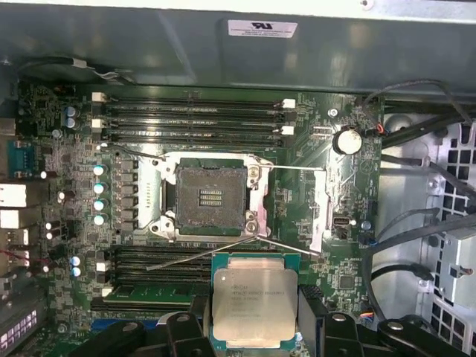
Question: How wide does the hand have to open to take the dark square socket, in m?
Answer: Roughly 0.058 meters.

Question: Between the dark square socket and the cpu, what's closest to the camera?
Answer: The cpu.

